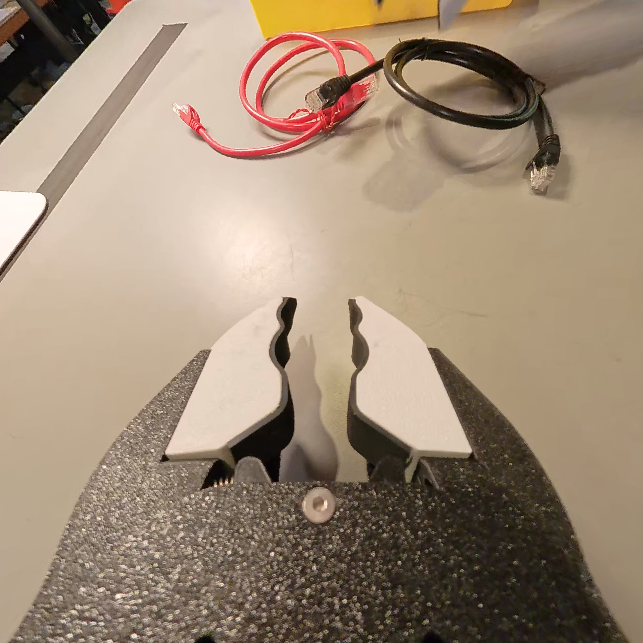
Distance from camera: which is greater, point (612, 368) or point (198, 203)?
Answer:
Point (198, 203) lies farther out.
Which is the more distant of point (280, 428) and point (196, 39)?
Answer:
I'd go with point (196, 39).
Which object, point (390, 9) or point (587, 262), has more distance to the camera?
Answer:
It would be point (390, 9).
